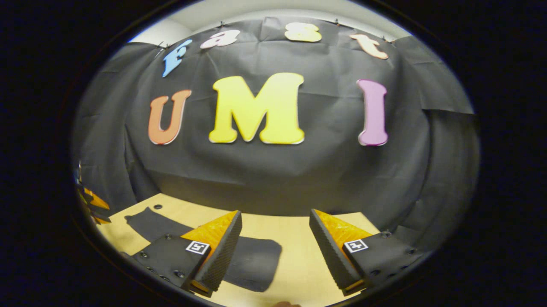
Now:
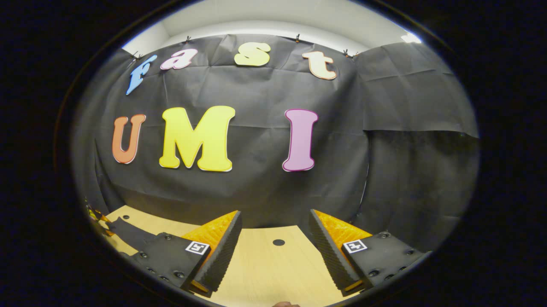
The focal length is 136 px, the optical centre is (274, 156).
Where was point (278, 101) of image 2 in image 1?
[344, 72]
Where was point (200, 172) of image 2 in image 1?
[262, 146]
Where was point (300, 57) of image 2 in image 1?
[349, 38]
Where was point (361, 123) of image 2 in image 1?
[420, 102]
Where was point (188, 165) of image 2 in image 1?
[247, 138]
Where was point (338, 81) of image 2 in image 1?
[391, 61]
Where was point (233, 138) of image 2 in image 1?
[303, 107]
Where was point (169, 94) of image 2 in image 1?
[218, 66]
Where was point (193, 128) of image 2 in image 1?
[254, 95]
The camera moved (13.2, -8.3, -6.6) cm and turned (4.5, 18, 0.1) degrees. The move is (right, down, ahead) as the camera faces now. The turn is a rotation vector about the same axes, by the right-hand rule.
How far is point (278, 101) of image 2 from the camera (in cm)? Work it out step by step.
Match in image 1: (344, 72)
Lens distortion: too large to triangulate
Estimated depth ≈ 59.7 cm
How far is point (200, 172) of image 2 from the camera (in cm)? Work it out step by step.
Match in image 1: (262, 146)
Lens distortion: too large to triangulate
Estimated depth ≈ 51.8 cm
